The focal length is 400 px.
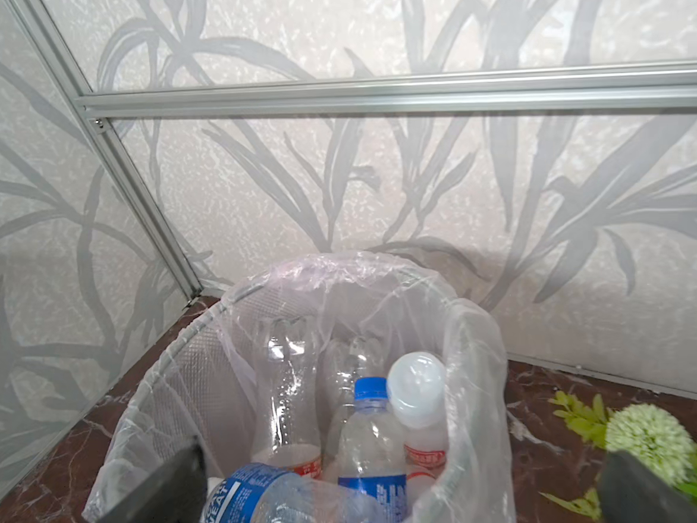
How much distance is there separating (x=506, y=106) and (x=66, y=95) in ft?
2.322

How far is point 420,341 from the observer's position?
0.380 meters

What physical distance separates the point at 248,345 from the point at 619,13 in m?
0.437

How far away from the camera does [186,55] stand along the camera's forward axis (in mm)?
577

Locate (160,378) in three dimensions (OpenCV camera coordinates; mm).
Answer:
(-146, 85, 347)

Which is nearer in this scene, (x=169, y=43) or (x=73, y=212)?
(x=169, y=43)

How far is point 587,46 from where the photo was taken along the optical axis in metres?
0.338

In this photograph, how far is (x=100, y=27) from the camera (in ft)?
2.042

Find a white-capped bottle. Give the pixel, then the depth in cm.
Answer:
(418, 391), 33.0 cm

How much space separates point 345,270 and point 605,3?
0.322 metres

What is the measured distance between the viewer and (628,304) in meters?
0.472

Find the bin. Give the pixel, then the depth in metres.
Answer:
[186,391], 0.364 metres

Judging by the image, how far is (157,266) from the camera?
89.6 cm

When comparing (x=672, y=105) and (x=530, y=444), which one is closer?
(x=672, y=105)

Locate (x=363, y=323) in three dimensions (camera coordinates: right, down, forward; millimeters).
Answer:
(18, 57, 404)

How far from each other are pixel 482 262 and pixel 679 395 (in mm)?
300

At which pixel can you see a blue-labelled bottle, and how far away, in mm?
(273, 521), 282 mm

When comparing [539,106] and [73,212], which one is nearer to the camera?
[539,106]

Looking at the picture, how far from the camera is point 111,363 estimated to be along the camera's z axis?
84.8 centimetres

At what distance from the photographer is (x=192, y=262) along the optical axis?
3.014ft

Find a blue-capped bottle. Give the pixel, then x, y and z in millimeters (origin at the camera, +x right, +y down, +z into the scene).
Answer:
(371, 435), at (22, 132, 337)
